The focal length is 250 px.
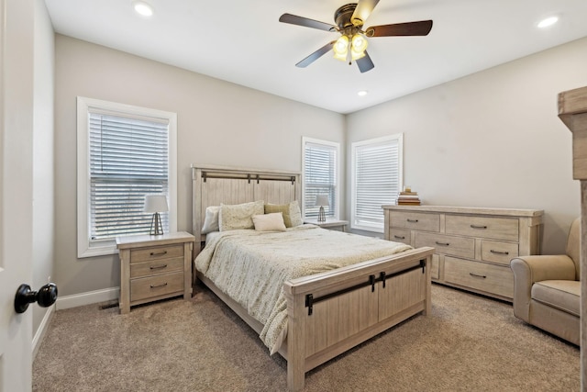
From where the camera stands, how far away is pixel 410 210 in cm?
369

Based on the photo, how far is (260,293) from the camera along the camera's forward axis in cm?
199

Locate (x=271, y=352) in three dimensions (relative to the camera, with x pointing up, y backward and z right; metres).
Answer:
(-1.00, -1.62, -0.14)

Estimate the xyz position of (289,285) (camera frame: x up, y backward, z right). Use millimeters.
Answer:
(-561, -1591, -26)

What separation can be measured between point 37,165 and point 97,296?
5.23ft

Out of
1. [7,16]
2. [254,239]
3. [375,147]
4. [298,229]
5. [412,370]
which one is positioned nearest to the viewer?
[7,16]

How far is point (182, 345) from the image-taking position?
6.79ft

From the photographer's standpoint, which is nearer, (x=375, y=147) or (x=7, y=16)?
(x=7, y=16)

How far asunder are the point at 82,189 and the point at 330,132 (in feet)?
13.2

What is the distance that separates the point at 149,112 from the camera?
10.4 ft

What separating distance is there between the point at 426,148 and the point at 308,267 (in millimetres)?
3216

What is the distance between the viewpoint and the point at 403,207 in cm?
375

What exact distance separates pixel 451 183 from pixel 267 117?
3017 mm

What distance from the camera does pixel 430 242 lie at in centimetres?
345

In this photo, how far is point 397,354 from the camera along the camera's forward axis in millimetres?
1953

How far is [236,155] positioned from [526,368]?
3.78m

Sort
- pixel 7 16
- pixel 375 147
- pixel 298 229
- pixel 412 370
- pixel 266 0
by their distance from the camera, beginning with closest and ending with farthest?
pixel 7 16 → pixel 412 370 → pixel 266 0 → pixel 298 229 → pixel 375 147

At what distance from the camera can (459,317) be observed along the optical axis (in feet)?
8.38

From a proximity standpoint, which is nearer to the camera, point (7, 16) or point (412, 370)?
point (7, 16)

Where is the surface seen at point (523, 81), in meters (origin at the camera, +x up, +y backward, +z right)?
(1.39, -3.09, 2.78)

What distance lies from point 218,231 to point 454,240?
301cm

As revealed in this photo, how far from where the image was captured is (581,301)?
454 millimetres

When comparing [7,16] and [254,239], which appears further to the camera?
[254,239]
